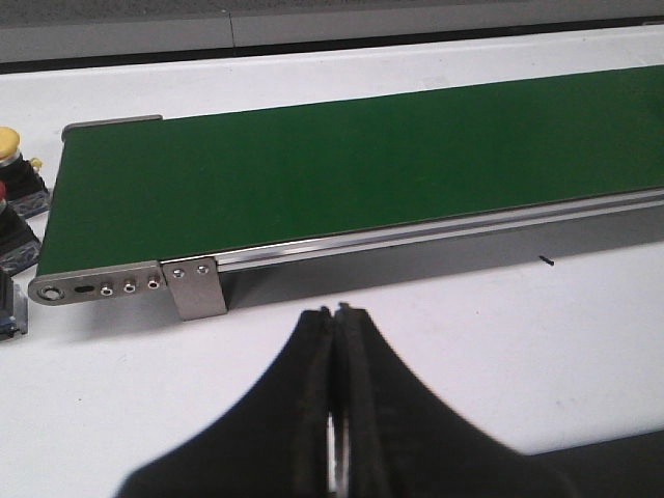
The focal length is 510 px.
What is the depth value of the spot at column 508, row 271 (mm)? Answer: About 416 mm.
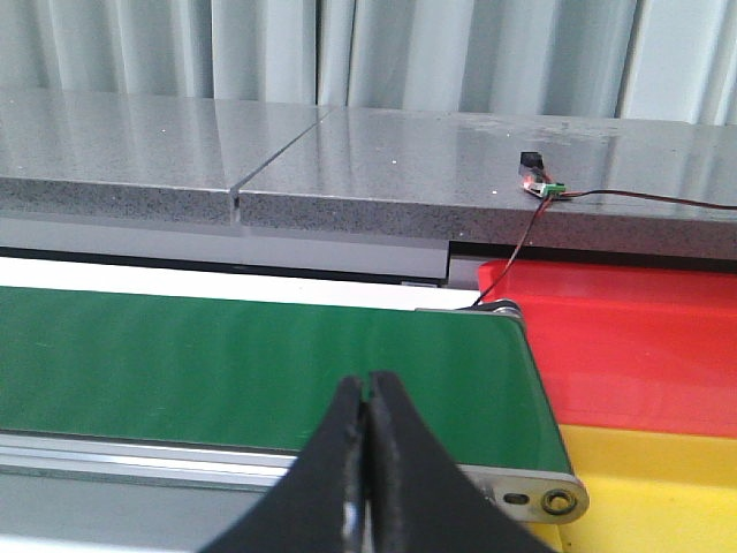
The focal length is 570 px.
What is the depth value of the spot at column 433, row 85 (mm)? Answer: About 1162 mm.
